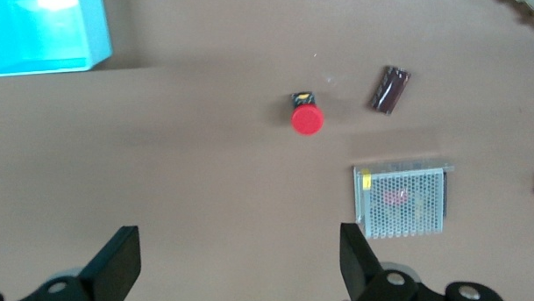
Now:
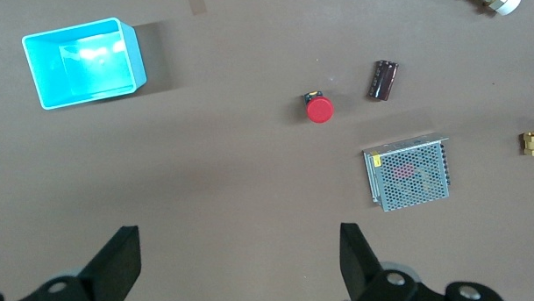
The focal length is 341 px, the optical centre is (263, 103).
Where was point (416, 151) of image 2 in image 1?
[413, 176]
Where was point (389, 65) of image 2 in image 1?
[399, 74]
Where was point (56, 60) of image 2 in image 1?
[3, 17]
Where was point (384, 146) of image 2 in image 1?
[378, 165]
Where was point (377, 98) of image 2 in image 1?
[379, 110]
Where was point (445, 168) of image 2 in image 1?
[444, 197]
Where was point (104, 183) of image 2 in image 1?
[57, 163]
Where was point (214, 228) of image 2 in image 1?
[176, 225]
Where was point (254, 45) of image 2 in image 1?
[242, 27]
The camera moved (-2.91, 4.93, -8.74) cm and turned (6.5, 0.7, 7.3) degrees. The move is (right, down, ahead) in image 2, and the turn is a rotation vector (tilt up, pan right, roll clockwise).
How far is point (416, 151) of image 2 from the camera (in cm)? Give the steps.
Same point in image 1: (413, 176)
Lens distortion: small
Corrected for the turn = (413, 176) rotated by (-6.5, -0.7, -7.3) degrees = (423, 197)
Disparity in y = 197 - 151 = 46 px
Pixels from centre = 197 - 103 = 94 px
Depth = (focal length * move down - pixels from centre * move ahead) / disparity = (341 * 4.93 - 94 * (-8.74)) / 46 = (1681.13 - (-821.56)) / 46 = 2502.69 / 46 = 54.4 cm
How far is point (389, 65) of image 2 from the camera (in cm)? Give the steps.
Same point in image 1: (399, 74)
Lens distortion: small
Corrected for the turn = (399, 74) rotated by (-6.5, -0.7, -7.3) degrees = (391, 96)
Disparity in y = 96 - 65 = 31 px
Pixels from centre = 96 - 103 = -7 px
Depth = (focal length * move down - pixels from centre * move ahead) / disparity = (341 * 4.93 - (-7) * (-8.74)) / 31 = (1681.13 - 61.18) / 31 = 1619.95 / 31 = 52.3 cm
